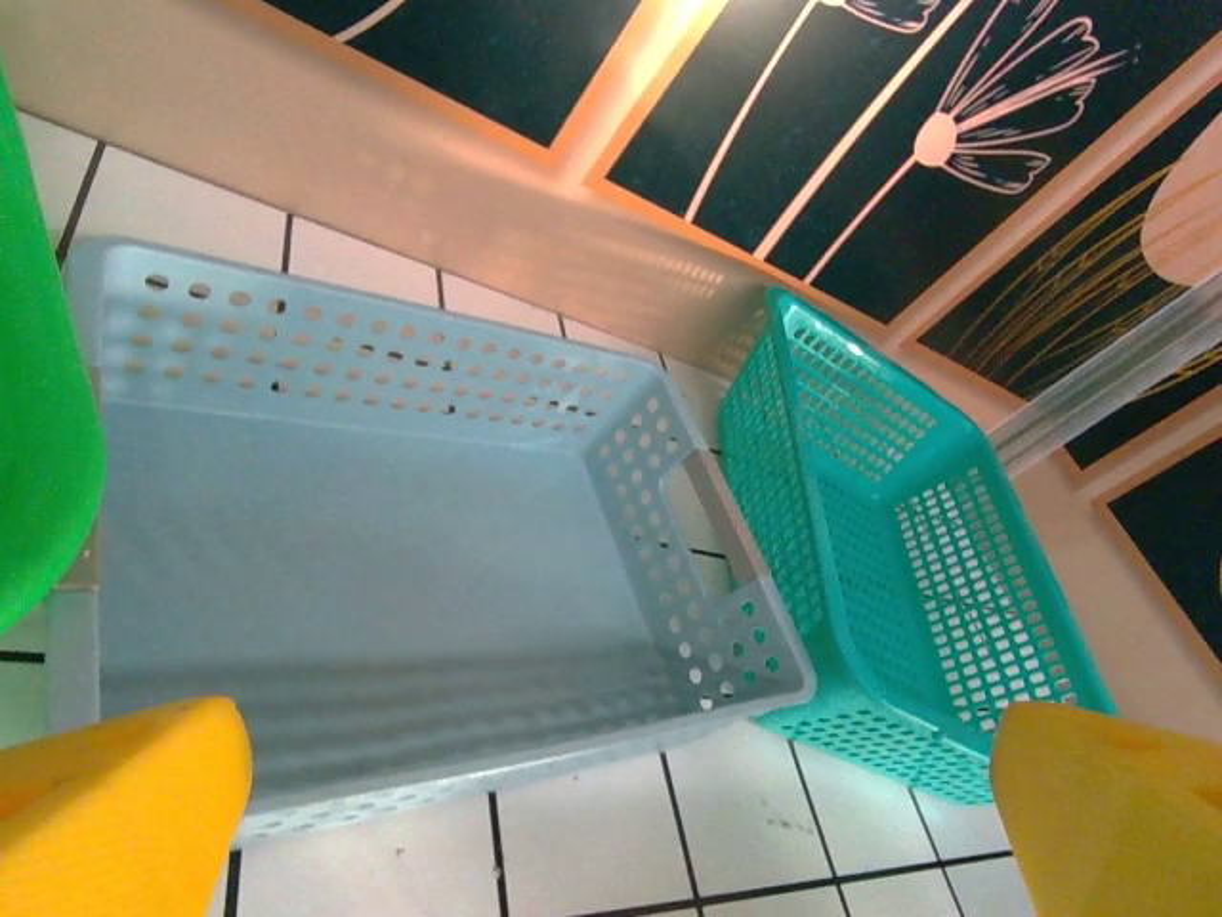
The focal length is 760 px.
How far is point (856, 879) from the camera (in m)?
0.408
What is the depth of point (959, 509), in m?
0.630
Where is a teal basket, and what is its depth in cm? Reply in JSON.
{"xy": [875, 497], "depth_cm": 68.1}
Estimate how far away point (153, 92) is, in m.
0.397
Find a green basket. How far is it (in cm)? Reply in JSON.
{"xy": [48, 409], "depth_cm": 20.9}
